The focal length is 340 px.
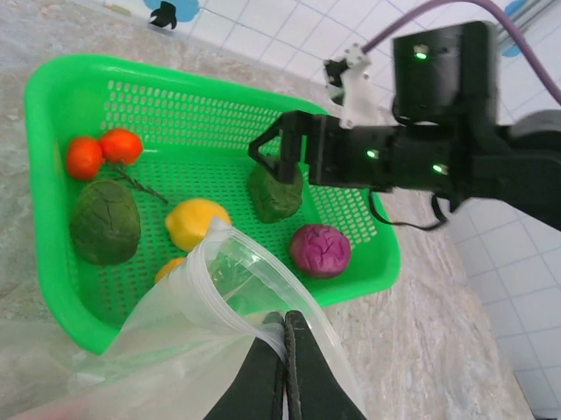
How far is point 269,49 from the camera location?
0.648 meters

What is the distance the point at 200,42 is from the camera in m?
0.575

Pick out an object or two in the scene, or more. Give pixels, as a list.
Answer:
- zip-top bag [188, 337]

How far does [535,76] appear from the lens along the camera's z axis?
690 mm

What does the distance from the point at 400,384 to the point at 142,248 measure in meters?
0.376

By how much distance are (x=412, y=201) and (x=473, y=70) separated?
1.667 ft

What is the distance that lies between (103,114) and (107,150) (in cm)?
3.5

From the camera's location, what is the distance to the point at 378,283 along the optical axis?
38.2cm

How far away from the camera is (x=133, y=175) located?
0.373 meters

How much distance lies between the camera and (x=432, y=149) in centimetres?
25.9

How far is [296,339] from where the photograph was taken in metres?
0.075

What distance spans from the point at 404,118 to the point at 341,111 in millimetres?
472

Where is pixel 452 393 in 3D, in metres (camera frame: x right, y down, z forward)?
(0.260, 0.272, 0.509)

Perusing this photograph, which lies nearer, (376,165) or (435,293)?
(376,165)

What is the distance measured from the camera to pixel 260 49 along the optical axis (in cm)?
64.3

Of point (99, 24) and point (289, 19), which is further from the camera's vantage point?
point (289, 19)

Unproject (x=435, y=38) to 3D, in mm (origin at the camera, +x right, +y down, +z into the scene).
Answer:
(105, -118, 230)

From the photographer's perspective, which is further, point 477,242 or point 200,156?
point 477,242
